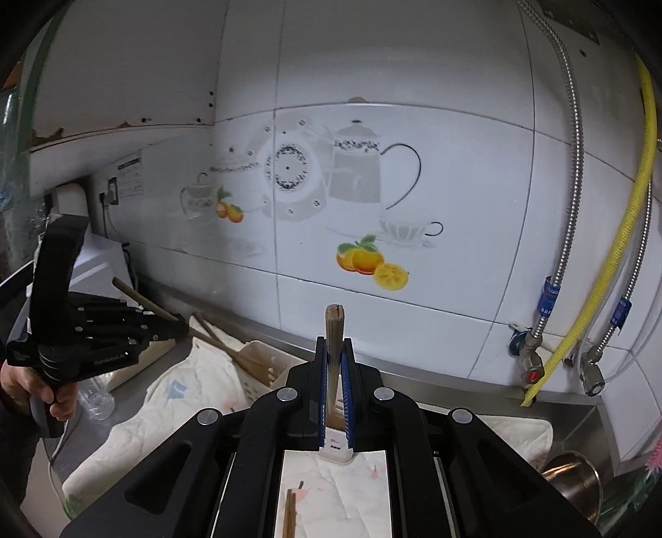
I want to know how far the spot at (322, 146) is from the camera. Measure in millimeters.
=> 291 millimeters.
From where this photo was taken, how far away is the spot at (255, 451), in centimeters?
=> 5.1 centimeters.
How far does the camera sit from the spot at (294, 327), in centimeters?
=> 43.7 centimeters.
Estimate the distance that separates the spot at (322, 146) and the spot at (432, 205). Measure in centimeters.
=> 15.5 centimeters.
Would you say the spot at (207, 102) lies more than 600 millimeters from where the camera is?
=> No.
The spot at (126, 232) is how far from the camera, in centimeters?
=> 58.0 centimeters.
